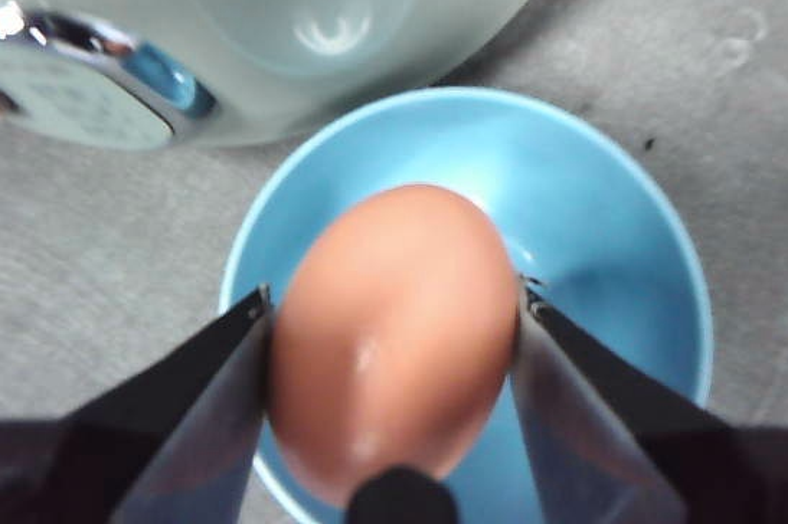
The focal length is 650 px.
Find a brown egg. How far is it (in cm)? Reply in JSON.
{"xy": [395, 337], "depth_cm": 10.3}
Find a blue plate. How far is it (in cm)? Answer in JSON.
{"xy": [587, 222], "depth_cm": 18.7}
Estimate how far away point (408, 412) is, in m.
0.100
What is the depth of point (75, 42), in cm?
12.5
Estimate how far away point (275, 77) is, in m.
0.154
